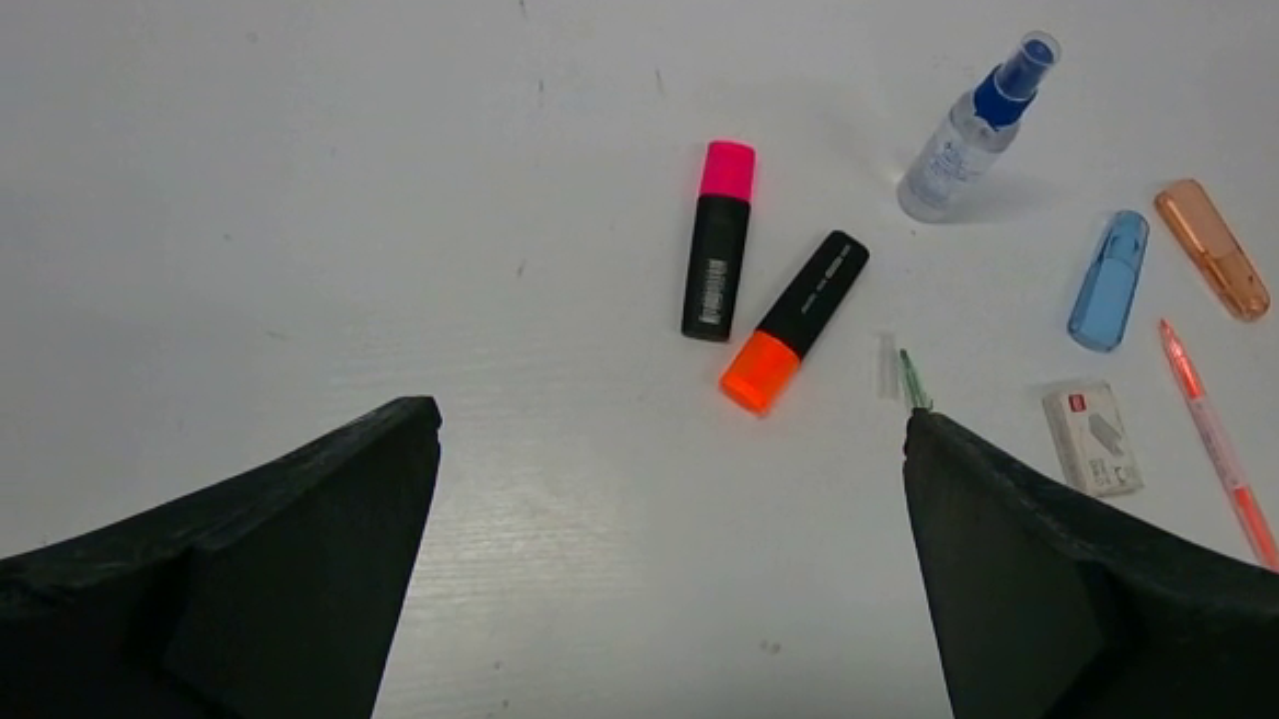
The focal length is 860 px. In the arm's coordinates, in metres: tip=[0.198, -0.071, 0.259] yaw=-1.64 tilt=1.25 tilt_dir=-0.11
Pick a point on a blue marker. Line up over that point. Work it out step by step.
Blue marker: at (1098, 325)
Spot straight below the gripper: (609, 565)
Gap right in the image ≈ 0.242 m
Gap up in the image ≈ 0.123 m
Image right, in the arm's axes = (cos(yaw), sin(yaw)) = (cos(-1.64), sin(-1.64)) = (-0.069, -0.998)
Image up, in the arm's axes = (-sin(yaw), cos(yaw)) = (0.998, -0.069)
Move = gap right × image right + gap up × image up = 0.242 × (-0.069, -0.998) + 0.123 × (0.998, -0.069) = (0.106, -0.250) m
Target = tip + move = (0.198, -0.071) + (0.106, -0.250) = (0.304, -0.321) m
Distance to move = √(0.106² + (-0.250)²) = 0.272 m
Lined up before the move (within 0.02 m)? 0.272 ≥ 0.02, so no
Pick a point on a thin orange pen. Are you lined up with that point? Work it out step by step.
Thin orange pen: at (1210, 428)
Spot straight below the gripper: (609, 565)
Gap right in the image ≈ 0.303 m
Gap up in the image ≈ 0.074 m
Image right, in the arm's axes = (cos(yaw), sin(yaw)) = (cos(-1.64), sin(-1.64)) = (-0.069, -0.998)
Image up, in the arm's axes = (-sin(yaw), cos(yaw)) = (0.998, -0.069)
Move = gap right × image right + gap up × image up = 0.303 × (-0.069, -0.998) + 0.074 × (0.998, -0.069) = (0.053, -0.307) m
Target = tip + move = (0.198, -0.071) + (0.053, -0.307) = (0.251, -0.378) m
Distance to move = √(0.053² + (-0.307)²) = 0.312 m
Lined up (within 0.02 m)? 0.312 ≥ 0.02, so no
